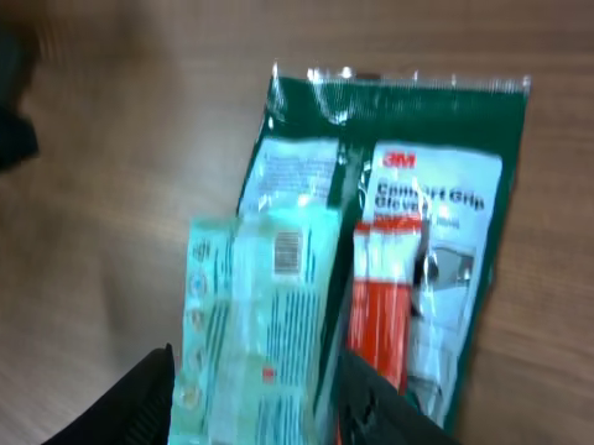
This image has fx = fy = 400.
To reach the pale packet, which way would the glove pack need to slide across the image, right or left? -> left
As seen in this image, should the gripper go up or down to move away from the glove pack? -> down
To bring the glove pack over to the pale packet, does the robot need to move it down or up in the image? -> down
